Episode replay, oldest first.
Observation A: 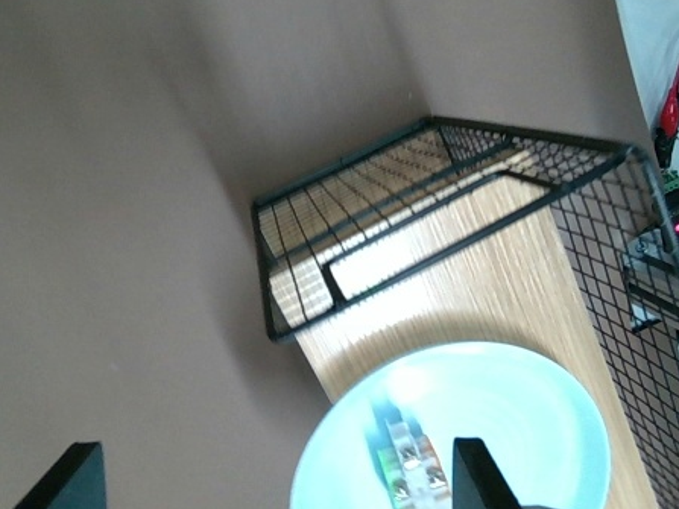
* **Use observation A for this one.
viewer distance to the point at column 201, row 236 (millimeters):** 453
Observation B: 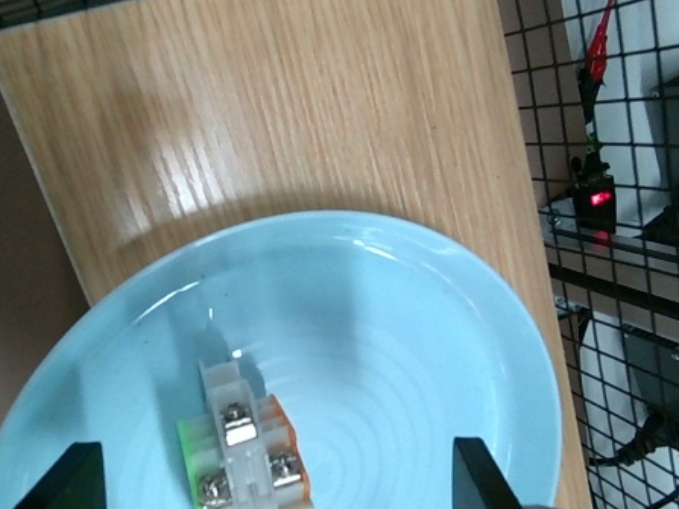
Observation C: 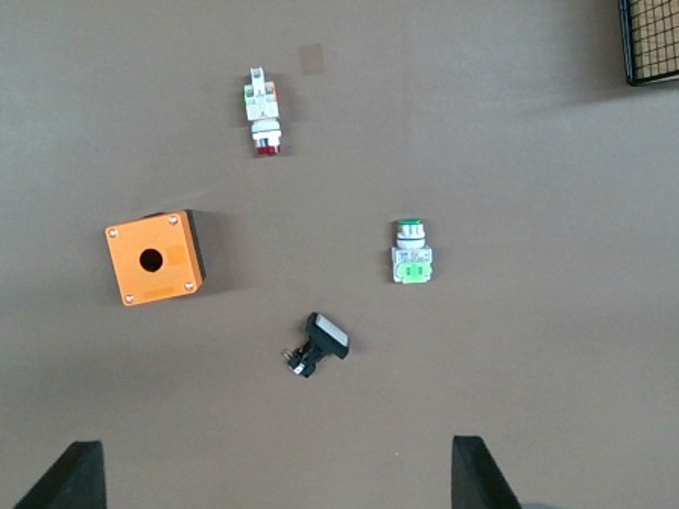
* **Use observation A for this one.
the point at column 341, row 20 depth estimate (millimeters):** 426
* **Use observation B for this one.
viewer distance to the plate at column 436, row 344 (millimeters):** 207
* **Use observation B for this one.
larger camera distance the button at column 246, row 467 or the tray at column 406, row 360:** tray
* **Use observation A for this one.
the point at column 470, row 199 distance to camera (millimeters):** 314
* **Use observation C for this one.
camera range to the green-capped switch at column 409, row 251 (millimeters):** 600
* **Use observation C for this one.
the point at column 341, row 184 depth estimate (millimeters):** 610
